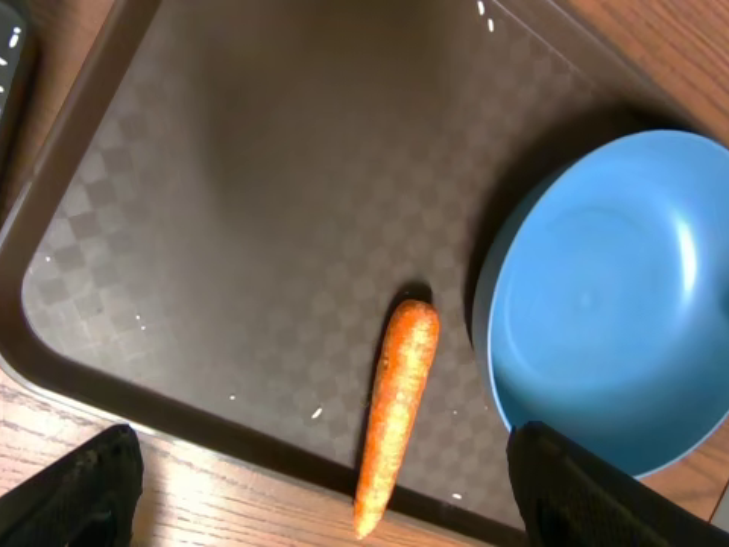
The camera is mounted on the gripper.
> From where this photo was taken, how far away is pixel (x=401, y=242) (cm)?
Close to 28 cm.
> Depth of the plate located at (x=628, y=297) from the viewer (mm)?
The depth is 343 mm.
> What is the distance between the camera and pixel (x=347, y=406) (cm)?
Looks like 29 cm.
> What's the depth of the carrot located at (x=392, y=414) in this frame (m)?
The carrot located at (x=392, y=414) sits about 0.27 m away.
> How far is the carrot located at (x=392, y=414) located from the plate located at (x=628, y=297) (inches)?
I'd say 7 in.
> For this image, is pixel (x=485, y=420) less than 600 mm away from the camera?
yep
